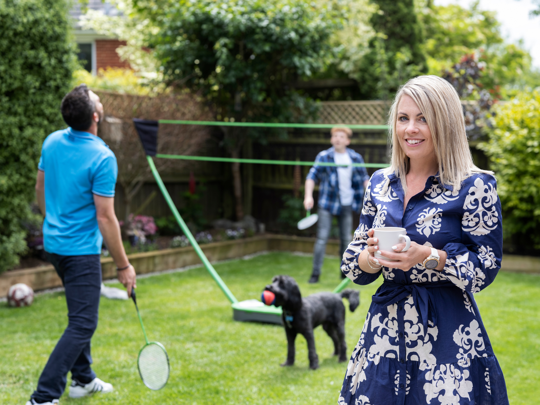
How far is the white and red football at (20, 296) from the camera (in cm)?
511.7
